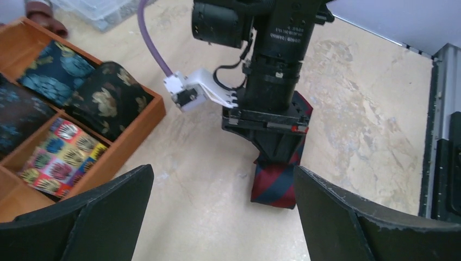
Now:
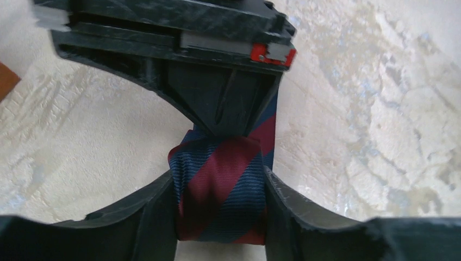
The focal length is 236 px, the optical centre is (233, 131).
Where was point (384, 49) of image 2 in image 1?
[364, 124]
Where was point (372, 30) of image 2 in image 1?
[360, 111]
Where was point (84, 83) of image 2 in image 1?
[196, 121]
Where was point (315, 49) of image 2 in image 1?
[323, 118]
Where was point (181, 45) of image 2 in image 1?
[267, 126]
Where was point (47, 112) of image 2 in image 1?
[178, 134]
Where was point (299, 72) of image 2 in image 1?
[312, 131]
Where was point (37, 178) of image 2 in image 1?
[174, 166]
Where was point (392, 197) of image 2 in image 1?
hidden
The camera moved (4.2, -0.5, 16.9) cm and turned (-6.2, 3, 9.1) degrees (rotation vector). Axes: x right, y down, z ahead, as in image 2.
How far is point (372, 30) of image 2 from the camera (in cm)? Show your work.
Match in image 1: (360, 111)
Lens distortion: small
Corrected for the turn = (360, 111) rotated by (6.2, -3, -9.1) degrees = (340, 67)
Parallax in y = 67 - 30 = 37 px
Pixels from centre = 67 - 131 = -64 px
Depth = (focal length × move down - pixels from centre × move ahead) / parallax = (236 × (-0.5) - (-64) × 16.9) / 37 = (-118 - (-1081.6)) / 37 = 963.6 / 37 = 26.0 cm
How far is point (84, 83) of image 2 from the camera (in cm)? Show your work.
Match in image 1: (196, 121)
Lens distortion: small
Corrected for the turn = (196, 121) rotated by (6.2, -3, -9.1) degrees = (180, 102)
Parallax in x = 180 - 84 = 96 px
Pixels from centre = 180 - 233 = -53 px
Depth = (focal length × move right - pixels from centre × move ahead) / parallax = (236 × 4.2 - (-53) × 16.9) / 96 = (991.2 - (-895.7)) / 96 = 1886.9 / 96 = 19.7 cm
